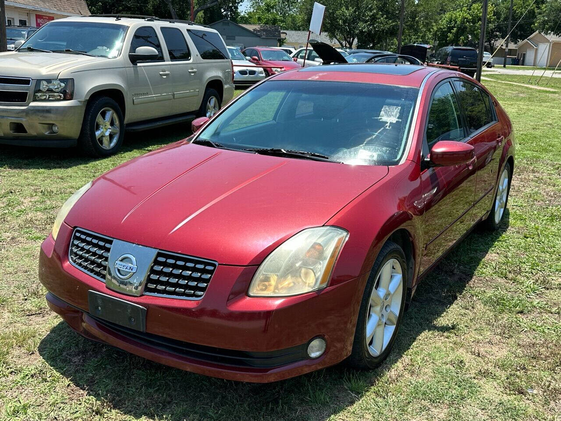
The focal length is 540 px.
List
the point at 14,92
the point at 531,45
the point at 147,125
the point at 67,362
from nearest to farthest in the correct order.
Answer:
the point at 67,362 → the point at 14,92 → the point at 147,125 → the point at 531,45

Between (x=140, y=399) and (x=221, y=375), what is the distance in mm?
519

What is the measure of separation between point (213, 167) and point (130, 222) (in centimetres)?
71

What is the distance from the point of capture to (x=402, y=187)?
9.90ft

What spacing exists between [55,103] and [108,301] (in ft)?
16.1

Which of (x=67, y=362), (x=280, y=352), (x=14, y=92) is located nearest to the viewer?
(x=280, y=352)

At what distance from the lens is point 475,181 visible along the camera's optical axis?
4.09 metres

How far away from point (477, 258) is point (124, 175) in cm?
301

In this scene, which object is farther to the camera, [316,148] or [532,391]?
[316,148]

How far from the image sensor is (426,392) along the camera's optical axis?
277cm

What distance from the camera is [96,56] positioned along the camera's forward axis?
7.50 m

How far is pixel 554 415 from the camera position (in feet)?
8.68

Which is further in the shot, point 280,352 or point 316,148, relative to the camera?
point 316,148

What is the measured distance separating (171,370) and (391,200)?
4.82 ft

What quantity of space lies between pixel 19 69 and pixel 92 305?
5167 mm

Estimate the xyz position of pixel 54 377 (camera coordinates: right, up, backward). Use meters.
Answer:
(-1.16, -0.86, -2.78)

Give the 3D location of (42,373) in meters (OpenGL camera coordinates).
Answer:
(-1.23, -0.84, -2.81)

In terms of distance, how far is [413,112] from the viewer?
3.50 m

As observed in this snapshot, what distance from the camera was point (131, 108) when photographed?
784cm

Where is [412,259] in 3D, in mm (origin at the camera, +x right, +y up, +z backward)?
(767, -283, -3152)

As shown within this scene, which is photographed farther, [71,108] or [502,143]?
[71,108]

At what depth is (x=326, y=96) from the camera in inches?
151

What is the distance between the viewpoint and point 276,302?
2.32 m
